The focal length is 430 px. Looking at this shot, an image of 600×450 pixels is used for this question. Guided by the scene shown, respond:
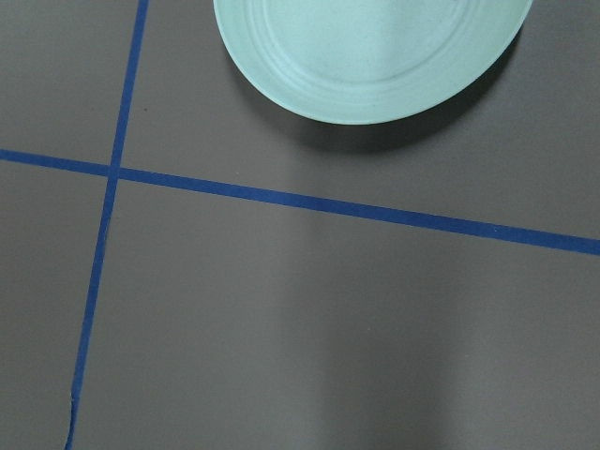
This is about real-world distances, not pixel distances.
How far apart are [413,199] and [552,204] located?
0.302ft

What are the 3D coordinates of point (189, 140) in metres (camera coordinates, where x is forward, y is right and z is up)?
(0.362, -0.092, 0.070)

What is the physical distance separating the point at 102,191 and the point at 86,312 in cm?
10.8

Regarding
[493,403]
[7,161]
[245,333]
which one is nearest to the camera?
[493,403]

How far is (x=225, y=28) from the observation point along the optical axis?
32.2 centimetres

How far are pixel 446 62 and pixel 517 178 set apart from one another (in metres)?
0.095

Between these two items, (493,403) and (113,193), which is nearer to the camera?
(493,403)

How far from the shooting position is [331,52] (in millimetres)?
328

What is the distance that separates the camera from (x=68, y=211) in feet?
1.280

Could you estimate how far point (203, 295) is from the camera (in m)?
0.356

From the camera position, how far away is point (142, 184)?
0.372 metres

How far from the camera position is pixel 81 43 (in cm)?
39.1

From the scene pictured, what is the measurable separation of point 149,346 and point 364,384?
0.598ft

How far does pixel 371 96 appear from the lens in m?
0.315

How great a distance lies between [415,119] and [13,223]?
0.372 meters

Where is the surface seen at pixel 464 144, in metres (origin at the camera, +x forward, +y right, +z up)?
(0.309, 0.118, 0.056)

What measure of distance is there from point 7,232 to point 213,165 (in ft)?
0.715

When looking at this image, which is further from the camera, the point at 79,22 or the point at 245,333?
the point at 79,22

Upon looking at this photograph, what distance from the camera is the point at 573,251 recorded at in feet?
0.956

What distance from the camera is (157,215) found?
0.368m

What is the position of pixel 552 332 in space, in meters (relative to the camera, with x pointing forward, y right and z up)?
(0.294, 0.172, -0.074)

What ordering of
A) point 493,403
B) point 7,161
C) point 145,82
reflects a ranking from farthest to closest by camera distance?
point 7,161 → point 145,82 → point 493,403

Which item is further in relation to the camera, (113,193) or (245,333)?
(113,193)
